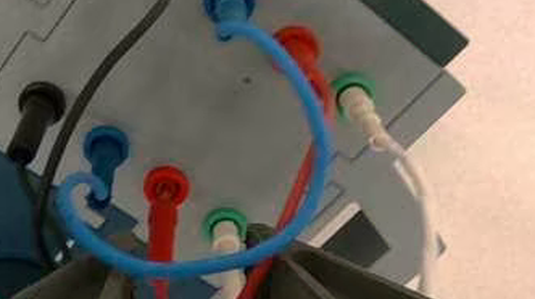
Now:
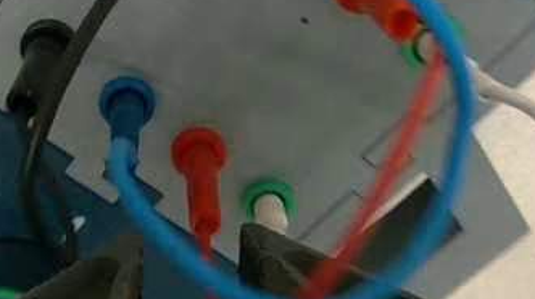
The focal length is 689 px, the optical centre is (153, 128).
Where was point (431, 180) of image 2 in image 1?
[362, 209]
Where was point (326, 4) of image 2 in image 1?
[263, 68]
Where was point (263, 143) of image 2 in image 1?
[219, 179]
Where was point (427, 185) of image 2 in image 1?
[360, 213]
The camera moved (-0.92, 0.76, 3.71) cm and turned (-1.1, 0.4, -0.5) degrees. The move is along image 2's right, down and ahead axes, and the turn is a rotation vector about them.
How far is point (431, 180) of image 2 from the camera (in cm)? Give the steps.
Same point in image 1: (362, 209)
Lens distortion: small
Without the rotation = (362, 209) rotated by (1.1, -0.4, 0.5) degrees = (356, 197)
Parallax in x = 356 − 431 = -75 px
Pixels from centre = 356 − 153 = 203 px
Depth = (focal length × move right − pixels from centre × move ahead) ÷ parallax = (689 × (-0.92) − 203 × 3.71) ÷ (-75) = (-633.88 − 753.13) ÷ (-75) = -1387.01 ÷ (-75) = 18.5 cm
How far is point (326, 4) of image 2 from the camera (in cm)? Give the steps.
Same point in image 1: (263, 68)
Lens distortion: small
Without the rotation = (263, 68) rotated by (1.1, -0.4, 0.5) degrees = (259, 56)
Parallax in x = 259 − 326 = -67 px
Pixels from centre = 259 − 153 = 106 px
Depth = (focal length × move right − pixels from centre × move ahead) ÷ parallax = (689 × (-0.92) − 106 × 3.71) ÷ (-67) = (-633.88 − 393.26) ÷ (-67) = -1027.14 ÷ (-67) = 15.3 cm
